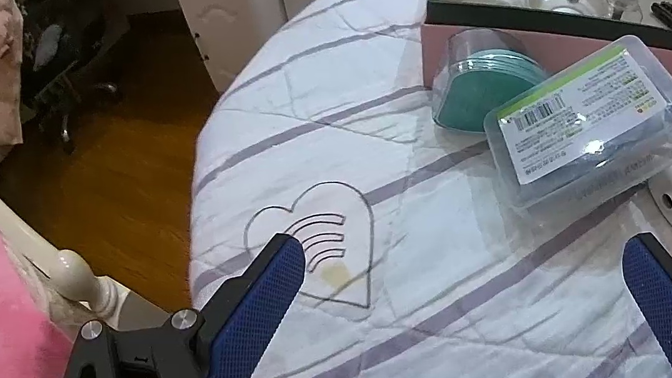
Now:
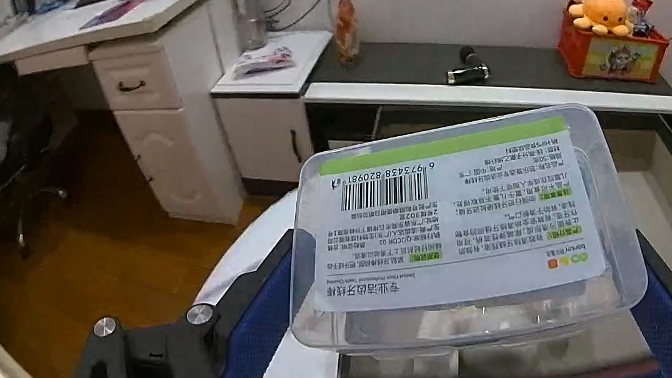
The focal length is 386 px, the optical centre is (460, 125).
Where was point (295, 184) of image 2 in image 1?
hidden
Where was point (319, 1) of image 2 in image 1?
out of view
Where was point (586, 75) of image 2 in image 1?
out of view
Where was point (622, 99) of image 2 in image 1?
hidden
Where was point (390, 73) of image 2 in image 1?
out of view
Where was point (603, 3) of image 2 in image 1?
out of view
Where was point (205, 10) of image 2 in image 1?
out of view
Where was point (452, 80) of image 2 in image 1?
out of view
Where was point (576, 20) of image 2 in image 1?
out of view
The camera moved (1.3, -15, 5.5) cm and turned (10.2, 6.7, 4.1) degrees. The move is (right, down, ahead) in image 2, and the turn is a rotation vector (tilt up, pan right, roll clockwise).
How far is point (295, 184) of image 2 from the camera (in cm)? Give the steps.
Same point in image 1: hidden, so can't triangulate
Depth ≈ 118.4 cm
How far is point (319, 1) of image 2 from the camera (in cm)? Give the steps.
Same point in image 1: out of view, so can't triangulate
Depth ≈ 120.1 cm
